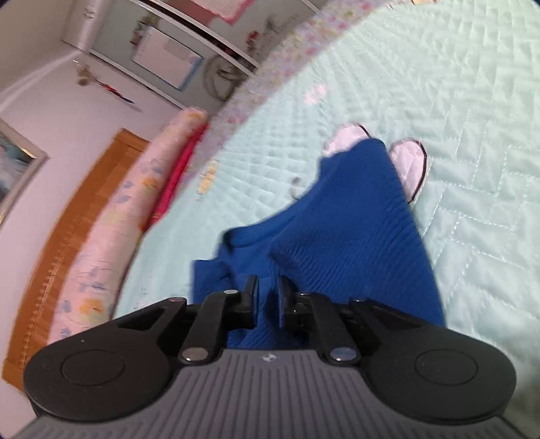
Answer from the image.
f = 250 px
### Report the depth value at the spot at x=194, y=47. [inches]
About 66.5 inches.

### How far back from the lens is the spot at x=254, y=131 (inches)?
About 18.1 inches.

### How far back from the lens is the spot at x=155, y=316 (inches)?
About 2.9 inches.

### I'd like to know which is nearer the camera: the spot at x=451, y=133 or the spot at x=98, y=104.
The spot at x=451, y=133.

